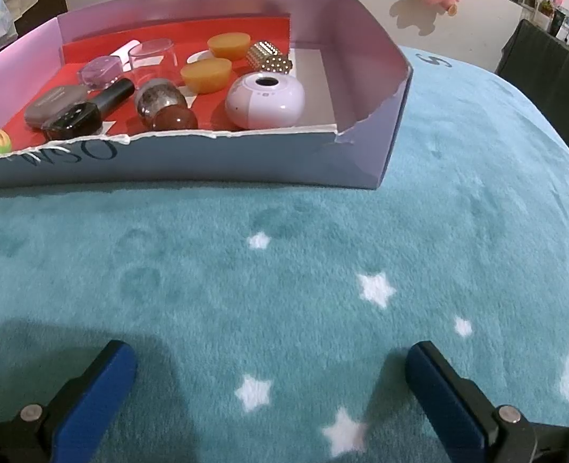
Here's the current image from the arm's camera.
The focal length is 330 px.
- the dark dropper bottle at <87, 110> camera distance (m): 0.173
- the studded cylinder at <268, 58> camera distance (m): 0.212
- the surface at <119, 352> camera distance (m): 0.093
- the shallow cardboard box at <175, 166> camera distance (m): 0.147
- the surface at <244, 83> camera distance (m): 0.177
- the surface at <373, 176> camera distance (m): 0.155
